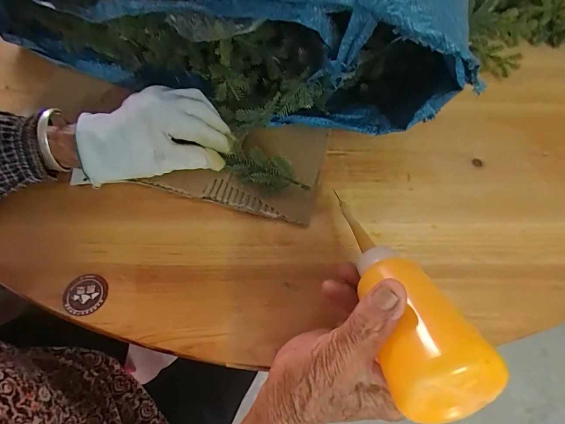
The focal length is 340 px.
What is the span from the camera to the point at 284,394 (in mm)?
206

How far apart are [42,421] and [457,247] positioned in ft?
1.245

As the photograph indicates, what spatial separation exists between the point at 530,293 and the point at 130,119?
1.232ft

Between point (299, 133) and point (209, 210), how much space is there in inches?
4.95

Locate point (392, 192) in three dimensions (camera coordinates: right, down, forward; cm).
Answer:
(11.0, -1.9, 34.7)

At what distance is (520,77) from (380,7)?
1.043 feet

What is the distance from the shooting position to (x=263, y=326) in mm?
271

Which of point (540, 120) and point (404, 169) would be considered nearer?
point (404, 169)

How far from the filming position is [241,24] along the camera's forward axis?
28.6 centimetres

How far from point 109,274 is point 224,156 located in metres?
0.144

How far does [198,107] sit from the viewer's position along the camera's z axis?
1.039ft

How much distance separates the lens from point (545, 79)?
1.512ft

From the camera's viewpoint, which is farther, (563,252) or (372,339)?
(563,252)

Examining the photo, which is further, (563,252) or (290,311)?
(563,252)

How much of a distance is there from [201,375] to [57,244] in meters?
0.319

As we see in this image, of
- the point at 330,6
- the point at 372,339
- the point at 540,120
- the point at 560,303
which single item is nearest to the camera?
the point at 372,339

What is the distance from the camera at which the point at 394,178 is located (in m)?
0.356

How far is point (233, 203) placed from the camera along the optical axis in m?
0.322

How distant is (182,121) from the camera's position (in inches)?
11.73

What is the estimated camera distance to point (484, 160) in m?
0.381

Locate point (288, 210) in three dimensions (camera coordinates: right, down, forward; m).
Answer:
(0.005, -0.001, 0.317)

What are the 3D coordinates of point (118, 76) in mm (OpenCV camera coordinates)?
(-179, -148, 368)

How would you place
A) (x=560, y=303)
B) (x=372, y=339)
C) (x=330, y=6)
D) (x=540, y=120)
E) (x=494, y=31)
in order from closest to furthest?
(x=372, y=339) < (x=330, y=6) < (x=560, y=303) < (x=540, y=120) < (x=494, y=31)
